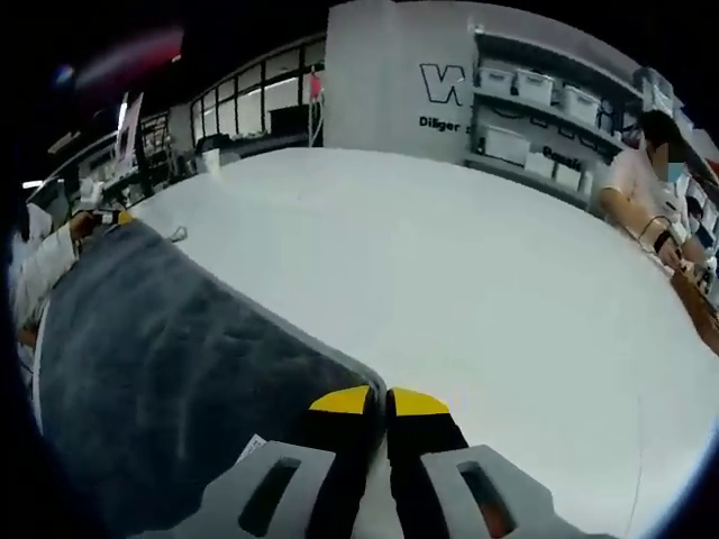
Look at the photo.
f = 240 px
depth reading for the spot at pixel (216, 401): 0.10 metres
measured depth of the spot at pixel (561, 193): 1.54 metres
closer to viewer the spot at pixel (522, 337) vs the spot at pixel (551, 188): the spot at pixel (522, 337)
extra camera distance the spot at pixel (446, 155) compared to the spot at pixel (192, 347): 2.00 metres
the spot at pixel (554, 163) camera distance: 1.32 metres
